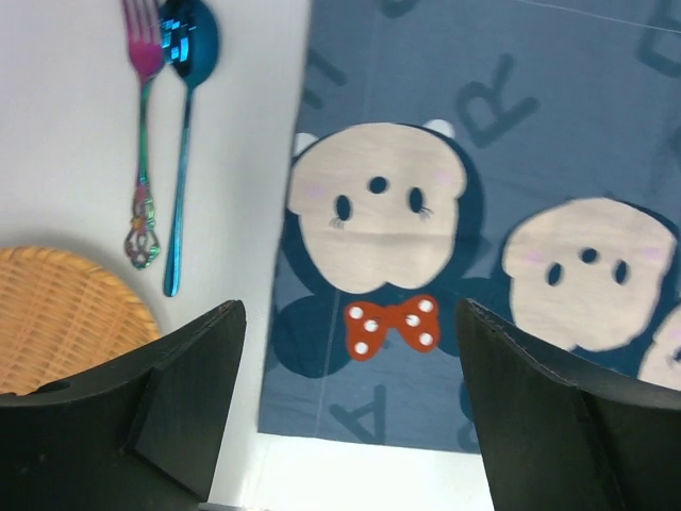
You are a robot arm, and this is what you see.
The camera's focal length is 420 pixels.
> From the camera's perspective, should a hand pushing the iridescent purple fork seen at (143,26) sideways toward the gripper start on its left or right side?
left
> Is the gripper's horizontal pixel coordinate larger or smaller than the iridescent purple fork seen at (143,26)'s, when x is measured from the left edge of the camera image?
larger
